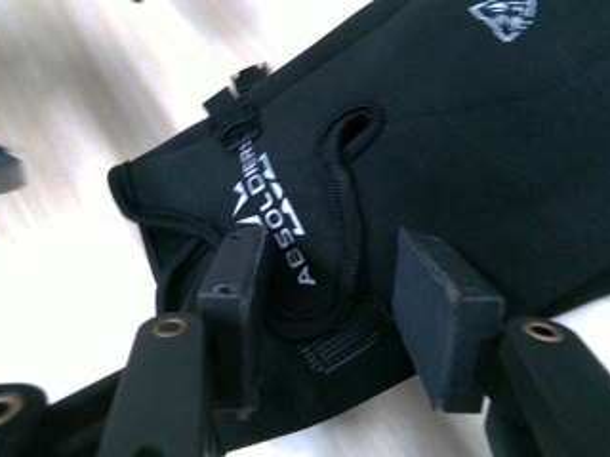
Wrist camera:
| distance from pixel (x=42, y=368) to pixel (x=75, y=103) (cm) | 11 |
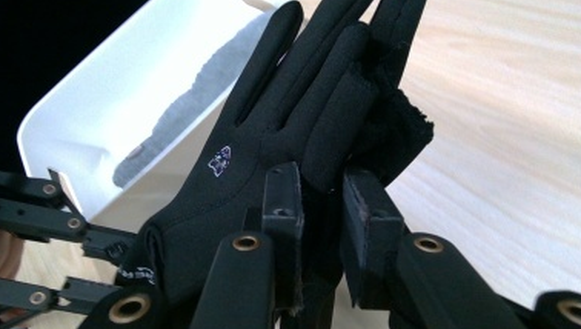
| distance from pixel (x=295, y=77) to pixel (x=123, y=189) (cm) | 19 |
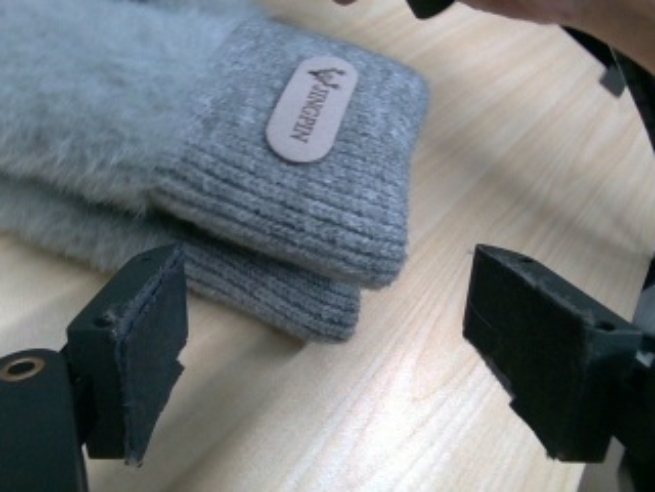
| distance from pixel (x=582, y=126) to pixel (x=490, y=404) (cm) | 25 |
